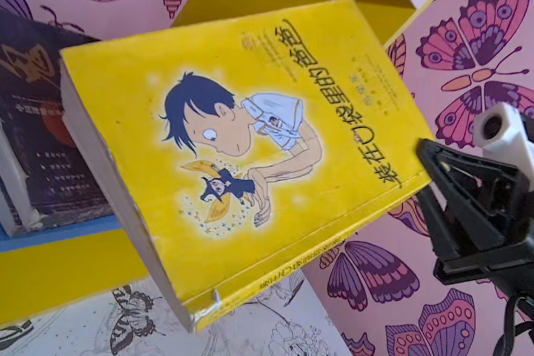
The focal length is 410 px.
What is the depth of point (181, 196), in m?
0.185
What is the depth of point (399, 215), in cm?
71.8
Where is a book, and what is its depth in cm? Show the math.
Position in the image: (248, 129)
Edges: (188, 26), (320, 253)
Span in the image = sqrt((320 - 188)^2 + (253 - 26)^2) = 263 px
Real span ≈ 13.3 cm
Depth = focal length * real span / span in the image = 410 * 13.3 / 263 = 20.7 cm
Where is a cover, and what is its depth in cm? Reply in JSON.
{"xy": [22, 43], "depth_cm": 29.1}
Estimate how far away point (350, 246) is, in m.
0.768
